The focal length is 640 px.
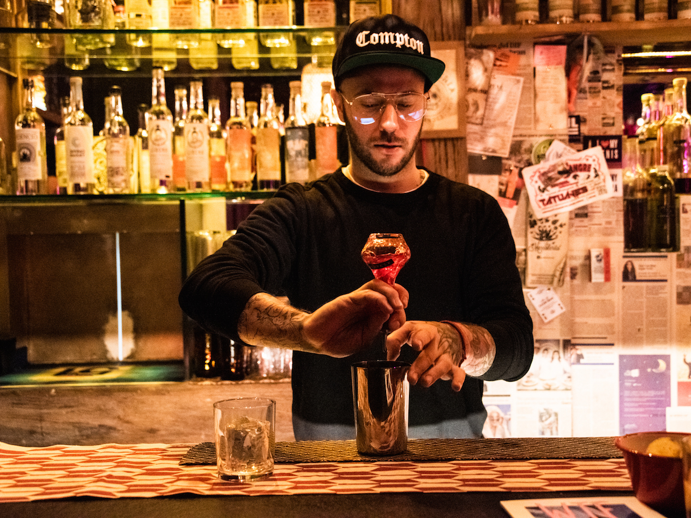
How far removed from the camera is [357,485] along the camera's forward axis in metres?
0.91

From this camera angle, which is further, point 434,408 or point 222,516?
point 434,408

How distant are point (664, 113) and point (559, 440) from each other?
151 centimetres

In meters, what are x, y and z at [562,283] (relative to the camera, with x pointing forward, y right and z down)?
(2.17, 0.74, 0.08)

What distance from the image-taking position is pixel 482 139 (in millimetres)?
2162

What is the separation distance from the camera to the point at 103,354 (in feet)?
8.00

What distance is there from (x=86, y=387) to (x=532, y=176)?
63.5 inches

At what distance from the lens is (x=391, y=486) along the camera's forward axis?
0.90m

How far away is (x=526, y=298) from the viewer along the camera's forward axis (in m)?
2.17

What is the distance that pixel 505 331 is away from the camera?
1406 millimetres

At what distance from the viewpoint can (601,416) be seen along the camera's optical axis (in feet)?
7.16

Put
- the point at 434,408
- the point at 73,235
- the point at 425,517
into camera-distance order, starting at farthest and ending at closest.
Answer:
the point at 73,235 > the point at 434,408 > the point at 425,517

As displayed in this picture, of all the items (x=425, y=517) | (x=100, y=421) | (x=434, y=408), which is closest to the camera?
(x=425, y=517)

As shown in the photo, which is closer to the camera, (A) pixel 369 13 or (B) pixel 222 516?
(B) pixel 222 516

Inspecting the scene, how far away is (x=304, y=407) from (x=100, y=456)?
54 cm

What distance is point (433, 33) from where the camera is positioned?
209 cm

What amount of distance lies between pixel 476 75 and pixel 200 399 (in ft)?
4.56

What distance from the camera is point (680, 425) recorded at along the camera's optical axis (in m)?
2.18

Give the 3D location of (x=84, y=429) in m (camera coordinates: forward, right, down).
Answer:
(2.07, -0.83, 0.54)

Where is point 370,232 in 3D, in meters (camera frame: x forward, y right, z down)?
(1.60, 0.06, -0.07)

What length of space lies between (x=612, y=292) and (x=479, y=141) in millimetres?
686

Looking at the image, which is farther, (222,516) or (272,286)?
(272,286)

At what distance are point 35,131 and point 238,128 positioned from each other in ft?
2.18
